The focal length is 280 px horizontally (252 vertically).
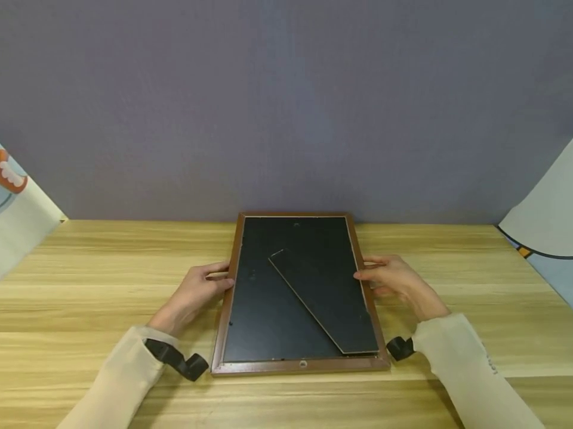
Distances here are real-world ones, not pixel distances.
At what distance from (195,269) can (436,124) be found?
45.9 centimetres

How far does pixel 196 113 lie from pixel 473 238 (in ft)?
2.08

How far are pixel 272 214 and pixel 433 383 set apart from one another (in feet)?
1.36

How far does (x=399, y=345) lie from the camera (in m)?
0.36

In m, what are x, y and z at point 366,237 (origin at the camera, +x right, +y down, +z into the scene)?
(0.173, 0.055, 0.594)

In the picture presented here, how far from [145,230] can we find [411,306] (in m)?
0.55

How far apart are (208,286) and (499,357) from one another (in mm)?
443

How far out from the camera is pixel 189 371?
1.126 ft

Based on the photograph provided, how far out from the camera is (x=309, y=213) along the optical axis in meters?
0.59

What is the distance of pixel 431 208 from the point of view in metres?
0.59

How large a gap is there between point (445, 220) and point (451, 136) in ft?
0.83

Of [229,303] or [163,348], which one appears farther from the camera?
[229,303]

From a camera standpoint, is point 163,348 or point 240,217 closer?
point 163,348

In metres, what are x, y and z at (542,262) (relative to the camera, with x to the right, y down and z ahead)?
(0.507, 0.106, 0.525)

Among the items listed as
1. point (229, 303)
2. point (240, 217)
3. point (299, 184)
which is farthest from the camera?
point (240, 217)

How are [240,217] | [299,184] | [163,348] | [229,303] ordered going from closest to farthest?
[163,348], [229,303], [299,184], [240,217]

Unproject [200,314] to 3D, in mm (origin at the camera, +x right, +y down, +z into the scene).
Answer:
(-137, 179, 456)

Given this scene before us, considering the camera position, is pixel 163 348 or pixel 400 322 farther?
pixel 400 322

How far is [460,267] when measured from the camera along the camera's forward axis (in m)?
0.55

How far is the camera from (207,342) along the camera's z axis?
0.42m

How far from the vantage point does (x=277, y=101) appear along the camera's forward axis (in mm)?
417

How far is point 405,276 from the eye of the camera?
0.39 m

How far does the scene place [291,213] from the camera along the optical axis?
23.32 inches
